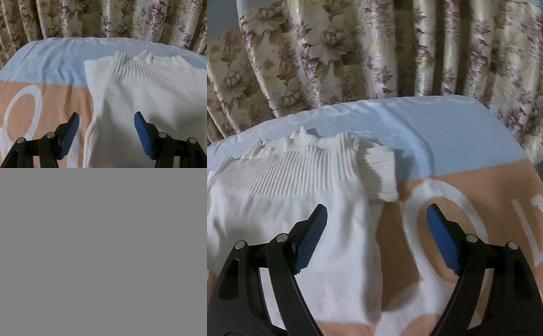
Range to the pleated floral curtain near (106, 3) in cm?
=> 42.7cm
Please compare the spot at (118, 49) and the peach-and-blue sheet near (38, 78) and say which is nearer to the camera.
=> The peach-and-blue sheet near (38, 78)
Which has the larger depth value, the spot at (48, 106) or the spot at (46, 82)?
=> The spot at (46, 82)
